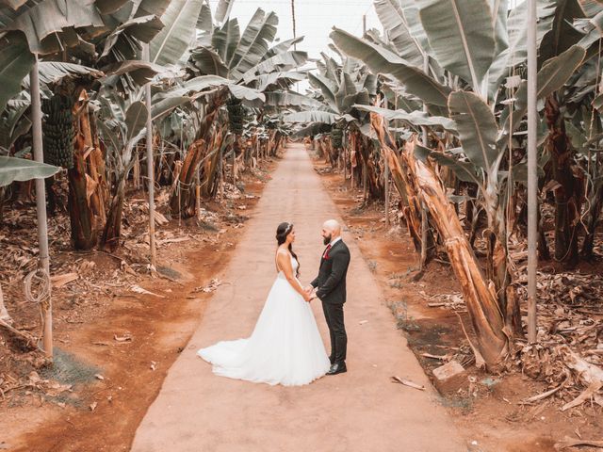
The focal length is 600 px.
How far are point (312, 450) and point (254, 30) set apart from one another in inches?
401

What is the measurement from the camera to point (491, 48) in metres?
6.16

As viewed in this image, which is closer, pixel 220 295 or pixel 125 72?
pixel 125 72

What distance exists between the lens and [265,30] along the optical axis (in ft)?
41.7

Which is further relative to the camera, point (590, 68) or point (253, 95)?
point (253, 95)

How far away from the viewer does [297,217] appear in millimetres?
17422

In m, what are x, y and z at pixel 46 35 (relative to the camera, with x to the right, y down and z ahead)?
(-2.20, -1.65, 5.14)

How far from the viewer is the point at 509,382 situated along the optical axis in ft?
18.8

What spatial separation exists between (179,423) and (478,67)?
464cm

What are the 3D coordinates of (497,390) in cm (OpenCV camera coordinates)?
(186, 156, 566)

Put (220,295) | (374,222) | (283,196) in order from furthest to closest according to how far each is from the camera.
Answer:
(283,196) > (374,222) > (220,295)

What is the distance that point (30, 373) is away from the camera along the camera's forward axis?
5.68 meters

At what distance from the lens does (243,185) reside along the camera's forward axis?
81.1 feet

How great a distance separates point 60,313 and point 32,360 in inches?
82.4

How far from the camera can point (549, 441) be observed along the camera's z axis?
4.77 m

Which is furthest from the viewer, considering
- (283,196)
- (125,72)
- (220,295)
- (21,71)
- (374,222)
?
(283,196)

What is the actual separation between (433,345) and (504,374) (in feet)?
4.52

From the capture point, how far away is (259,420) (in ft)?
17.0

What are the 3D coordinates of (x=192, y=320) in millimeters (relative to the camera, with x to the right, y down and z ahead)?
(-1528, 1330, 8367)

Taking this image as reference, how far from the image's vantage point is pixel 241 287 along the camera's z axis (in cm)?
982

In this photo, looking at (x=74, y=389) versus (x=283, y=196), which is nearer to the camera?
(x=74, y=389)

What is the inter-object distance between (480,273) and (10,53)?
5.02 meters

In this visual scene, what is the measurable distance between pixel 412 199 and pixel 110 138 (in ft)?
17.1
